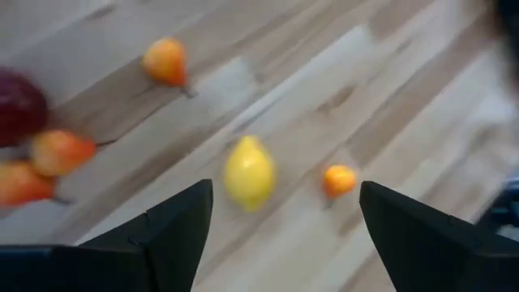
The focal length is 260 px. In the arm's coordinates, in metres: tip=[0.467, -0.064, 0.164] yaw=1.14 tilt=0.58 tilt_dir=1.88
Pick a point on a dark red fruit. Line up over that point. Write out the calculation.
Dark red fruit: pixel (16, 105)
Where the gripper would land: (205, 174)
Gap right in the image ≈ -0.123 m
Gap up in the image ≈ 0.047 m
Image right, in the arm's axes = (cos(yaw), sin(yaw)) = (cos(1.14), sin(1.14)) = (0.418, 0.909)
Image up, in the arm's axes = (-sin(yaw), cos(yaw)) = (-0.909, 0.418)
Move = gap right × image right + gap up × image up = -0.123 × (0.418, 0.909) + 0.047 × (-0.909, 0.418) = (-0.094, -0.092) m
Target = tip + move = (0.467, -0.064) + (-0.094, -0.092) = (0.373, -0.156) m
Length of the move = √((-0.094)² + (-0.092)²) = 0.132 m
Lined up before moving (within 0.02 m)? 0.132 ≥ 0.02, so no
